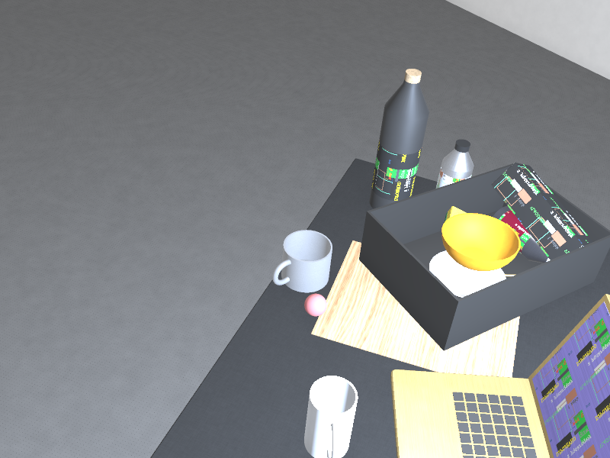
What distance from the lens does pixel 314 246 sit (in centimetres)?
131.2

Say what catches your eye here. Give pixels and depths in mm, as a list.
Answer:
- bowl [479,241]: 1292 mm
- bottle [399,143]: 1355 mm

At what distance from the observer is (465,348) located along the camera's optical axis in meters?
1.192

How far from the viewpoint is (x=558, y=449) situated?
1.009 meters

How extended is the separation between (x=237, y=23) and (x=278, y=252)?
2165mm

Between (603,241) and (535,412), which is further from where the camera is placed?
(603,241)

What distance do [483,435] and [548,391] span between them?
0.417 ft

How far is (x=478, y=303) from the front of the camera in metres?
1.148

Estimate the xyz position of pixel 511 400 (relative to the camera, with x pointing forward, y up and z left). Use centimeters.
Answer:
(110.0, -27.2, -32.8)

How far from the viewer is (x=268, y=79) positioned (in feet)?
12.425

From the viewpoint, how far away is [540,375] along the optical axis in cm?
110.5

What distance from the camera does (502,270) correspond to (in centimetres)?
129.5

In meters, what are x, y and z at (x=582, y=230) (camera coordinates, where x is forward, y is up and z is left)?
(1.300, -0.002, -0.523)

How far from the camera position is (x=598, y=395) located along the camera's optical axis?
96.2 centimetres

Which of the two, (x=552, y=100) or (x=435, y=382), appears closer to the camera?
(x=435, y=382)

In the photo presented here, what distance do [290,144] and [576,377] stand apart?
7.877ft

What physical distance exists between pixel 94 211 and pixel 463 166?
1.828 m

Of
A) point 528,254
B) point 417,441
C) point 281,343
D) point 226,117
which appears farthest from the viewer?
point 226,117
